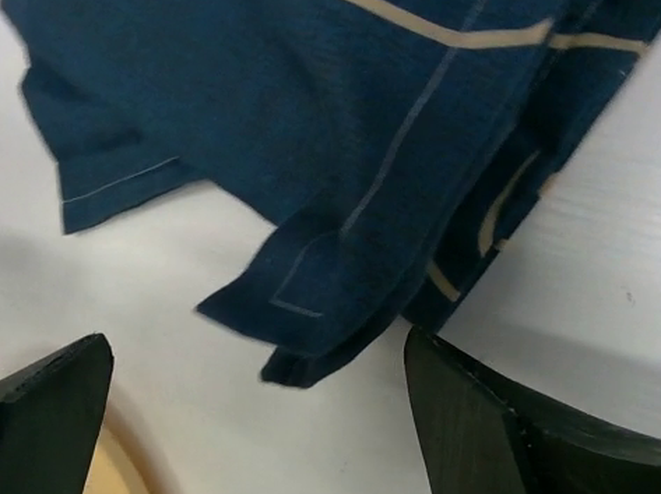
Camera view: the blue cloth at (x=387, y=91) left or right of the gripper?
Right.
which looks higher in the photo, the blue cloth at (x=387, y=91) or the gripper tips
The blue cloth at (x=387, y=91).
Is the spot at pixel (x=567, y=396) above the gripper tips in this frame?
No.
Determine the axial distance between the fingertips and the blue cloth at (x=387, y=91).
3.6cm.
